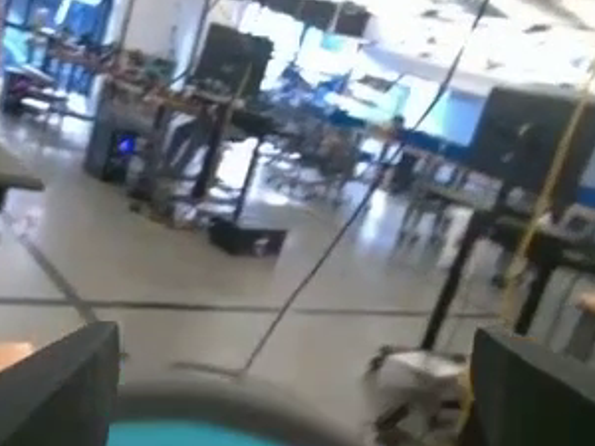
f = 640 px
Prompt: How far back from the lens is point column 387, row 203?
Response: about 5.107 m

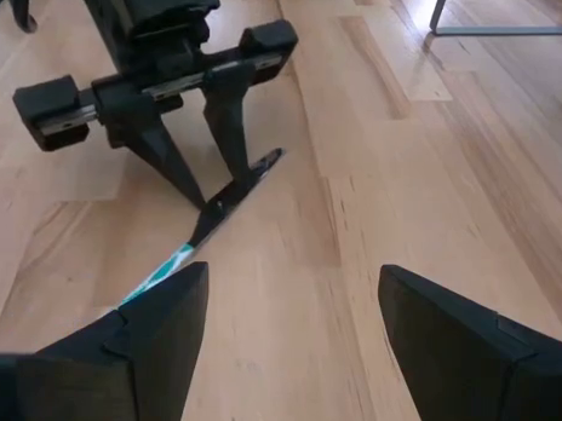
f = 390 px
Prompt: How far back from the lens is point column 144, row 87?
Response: about 0.245 m

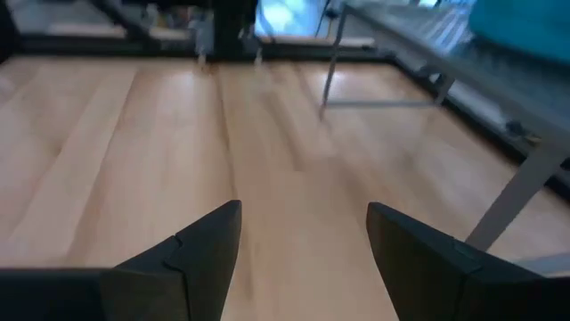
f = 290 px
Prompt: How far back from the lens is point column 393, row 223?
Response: about 0.085 m

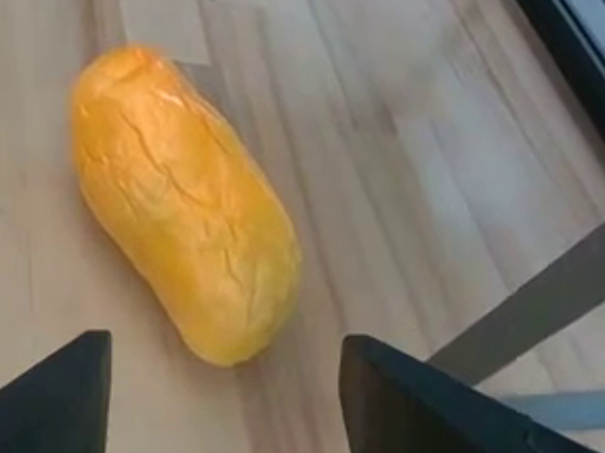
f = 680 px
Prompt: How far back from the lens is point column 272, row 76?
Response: about 0.343 m

